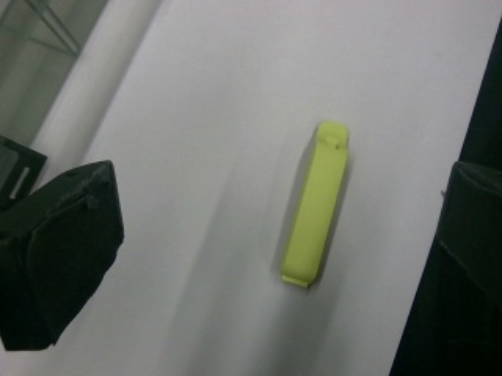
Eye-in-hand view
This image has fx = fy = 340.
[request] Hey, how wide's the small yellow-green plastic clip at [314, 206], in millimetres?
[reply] 14 mm
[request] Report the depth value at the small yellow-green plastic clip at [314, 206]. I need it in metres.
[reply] 0.131 m
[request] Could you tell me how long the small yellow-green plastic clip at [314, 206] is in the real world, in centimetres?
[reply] 6.7 cm
